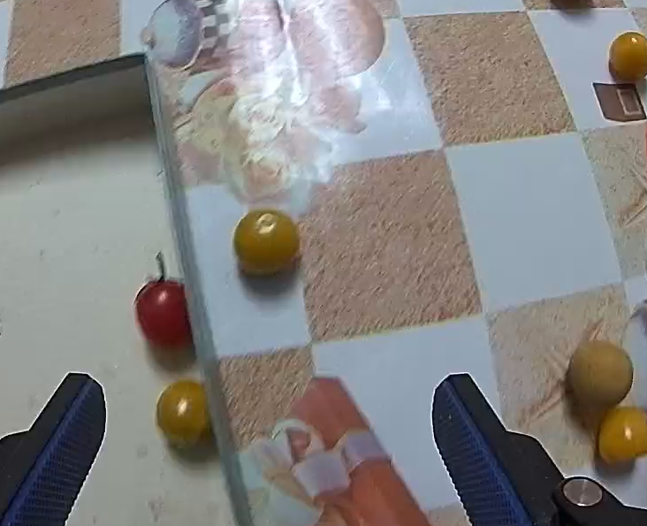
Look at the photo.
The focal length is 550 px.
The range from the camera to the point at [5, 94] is 18 centimeters.
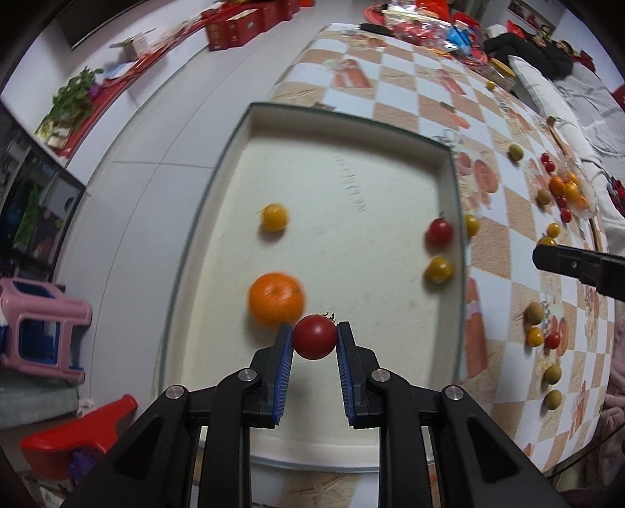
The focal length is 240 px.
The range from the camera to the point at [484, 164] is 24 centimeters.
